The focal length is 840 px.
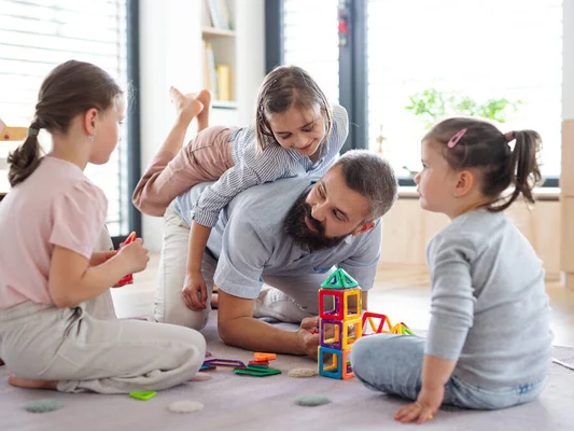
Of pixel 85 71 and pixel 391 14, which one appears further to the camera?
pixel 391 14

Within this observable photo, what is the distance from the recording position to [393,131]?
4.55 m

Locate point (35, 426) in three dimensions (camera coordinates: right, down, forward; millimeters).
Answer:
(-454, 379, 1516)

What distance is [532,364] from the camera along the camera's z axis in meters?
1.58

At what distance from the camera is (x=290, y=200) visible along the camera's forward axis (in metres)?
2.10

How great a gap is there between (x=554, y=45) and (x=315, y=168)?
214cm

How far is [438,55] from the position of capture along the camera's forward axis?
14.3 feet

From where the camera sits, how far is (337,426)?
59.3 inches

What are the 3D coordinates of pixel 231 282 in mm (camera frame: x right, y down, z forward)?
(-137, 165, 2055)

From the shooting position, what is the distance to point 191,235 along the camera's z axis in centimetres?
231

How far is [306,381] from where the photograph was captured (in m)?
1.83

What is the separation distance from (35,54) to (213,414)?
3254 mm

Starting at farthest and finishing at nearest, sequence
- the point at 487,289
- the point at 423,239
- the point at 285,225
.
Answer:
the point at 423,239 → the point at 285,225 → the point at 487,289

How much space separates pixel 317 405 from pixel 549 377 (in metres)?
0.58

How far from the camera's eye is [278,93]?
82.2 inches

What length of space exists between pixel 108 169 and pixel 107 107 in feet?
9.95

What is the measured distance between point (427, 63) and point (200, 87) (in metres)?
1.24

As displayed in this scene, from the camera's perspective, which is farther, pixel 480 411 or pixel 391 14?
pixel 391 14

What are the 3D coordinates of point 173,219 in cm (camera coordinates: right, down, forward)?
(-36, 1, 270)

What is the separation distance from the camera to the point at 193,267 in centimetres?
230

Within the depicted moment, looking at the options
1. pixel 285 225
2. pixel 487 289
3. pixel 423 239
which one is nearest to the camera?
pixel 487 289

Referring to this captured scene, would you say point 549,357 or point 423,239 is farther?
point 423,239

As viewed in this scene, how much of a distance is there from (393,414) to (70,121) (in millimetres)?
868
